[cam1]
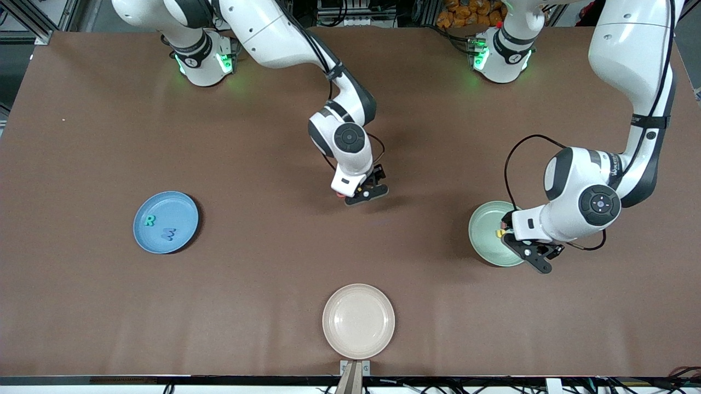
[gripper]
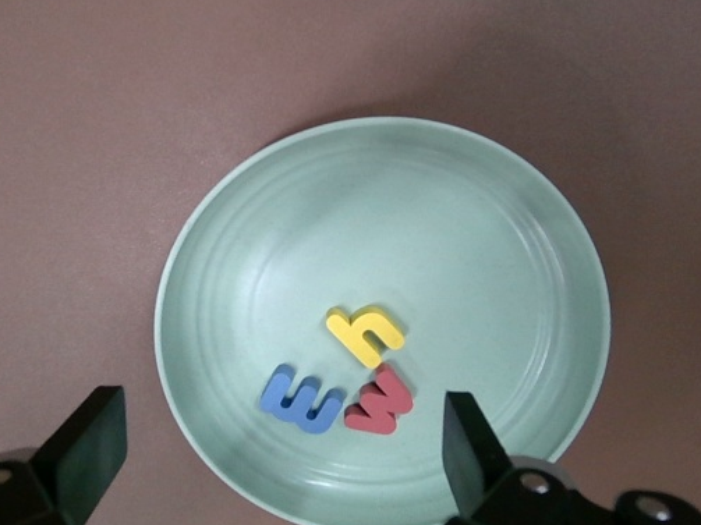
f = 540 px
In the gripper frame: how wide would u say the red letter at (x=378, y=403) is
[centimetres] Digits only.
3
